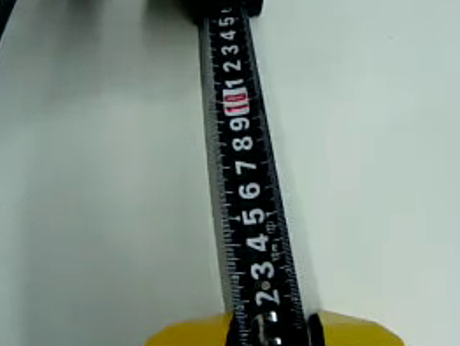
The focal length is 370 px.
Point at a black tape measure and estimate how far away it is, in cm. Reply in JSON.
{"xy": [255, 252], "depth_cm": 12.2}
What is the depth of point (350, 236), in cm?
13.8
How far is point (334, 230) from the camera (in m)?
0.139
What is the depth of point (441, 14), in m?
0.189
